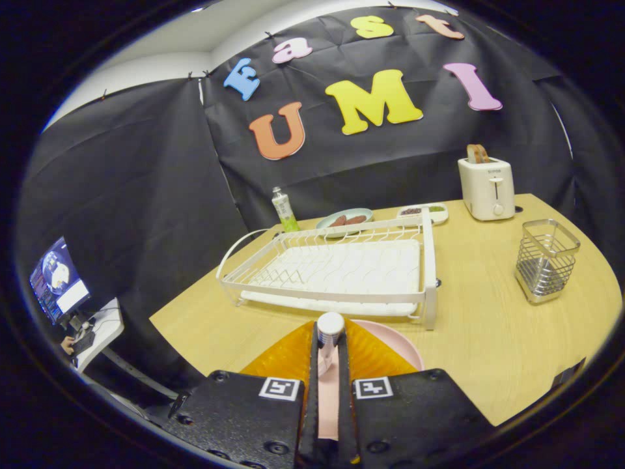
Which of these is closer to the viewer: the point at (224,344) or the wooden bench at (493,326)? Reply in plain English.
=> The wooden bench at (493,326) is closer to the camera.
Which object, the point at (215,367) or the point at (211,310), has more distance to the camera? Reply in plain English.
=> The point at (211,310) lies farther out.
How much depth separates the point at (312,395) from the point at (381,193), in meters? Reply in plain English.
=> 0.728 meters.
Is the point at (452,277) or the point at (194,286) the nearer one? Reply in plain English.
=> It's the point at (452,277).
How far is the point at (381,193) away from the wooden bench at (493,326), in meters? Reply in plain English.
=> Around 0.712 meters.
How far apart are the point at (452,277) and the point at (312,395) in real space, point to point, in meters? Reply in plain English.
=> About 0.320 meters apart.
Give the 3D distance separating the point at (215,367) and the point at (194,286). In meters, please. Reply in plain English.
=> roughly 0.506 meters
